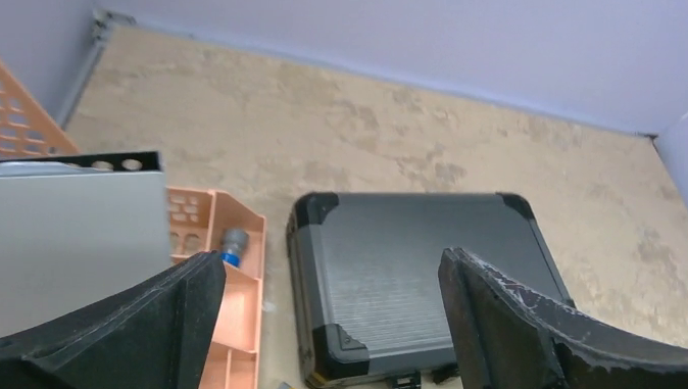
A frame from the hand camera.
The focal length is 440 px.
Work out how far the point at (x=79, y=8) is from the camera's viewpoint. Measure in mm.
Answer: 664 mm
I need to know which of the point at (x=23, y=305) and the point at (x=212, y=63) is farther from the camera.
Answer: The point at (x=212, y=63)
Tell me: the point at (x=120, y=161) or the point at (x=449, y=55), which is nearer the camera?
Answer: The point at (x=120, y=161)
